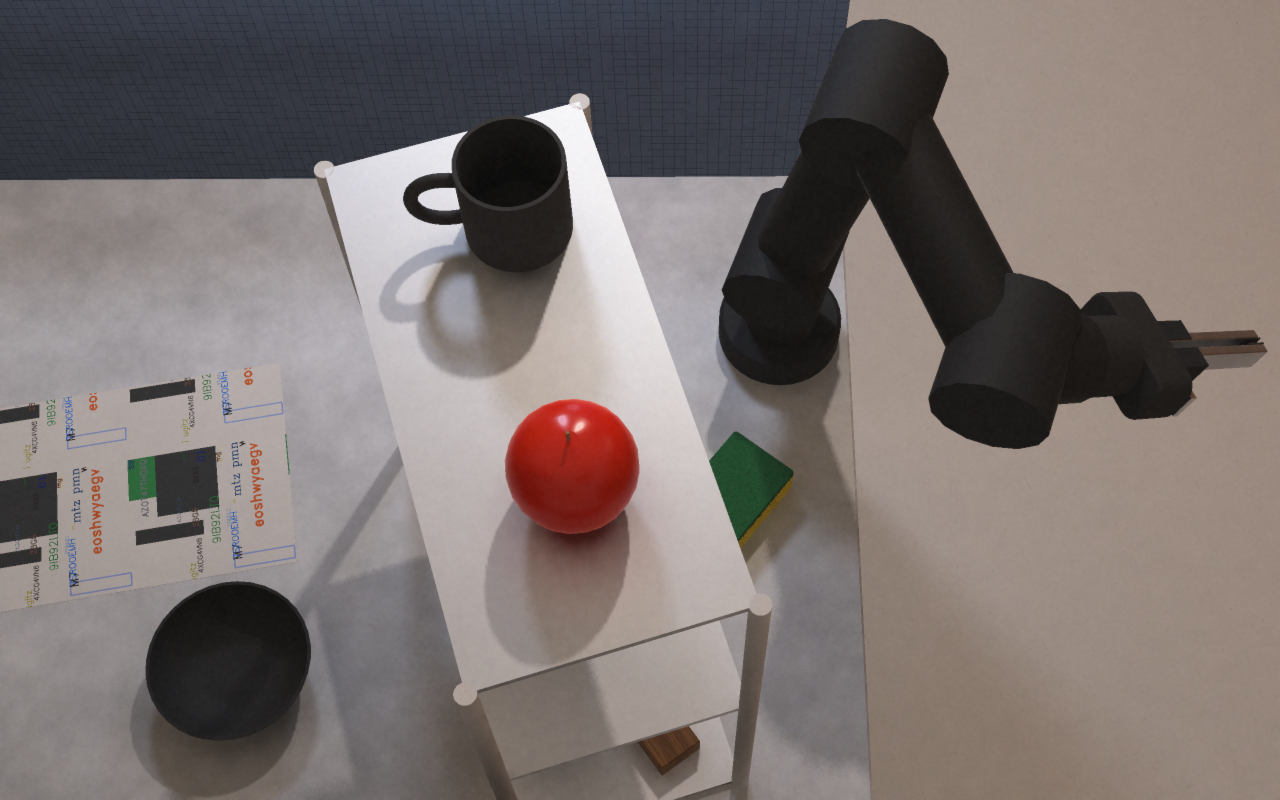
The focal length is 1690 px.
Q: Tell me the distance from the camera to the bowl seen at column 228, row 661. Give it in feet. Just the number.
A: 4.9
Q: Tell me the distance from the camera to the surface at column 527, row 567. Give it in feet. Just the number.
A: 3.5
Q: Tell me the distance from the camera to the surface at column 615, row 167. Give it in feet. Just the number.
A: 6.6
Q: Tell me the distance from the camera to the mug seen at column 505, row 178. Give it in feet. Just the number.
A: 3.9
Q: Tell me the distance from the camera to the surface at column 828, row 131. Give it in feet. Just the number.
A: 4.1
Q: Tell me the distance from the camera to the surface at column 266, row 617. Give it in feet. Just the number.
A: 5.0
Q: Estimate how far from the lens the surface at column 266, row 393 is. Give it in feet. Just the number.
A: 5.3
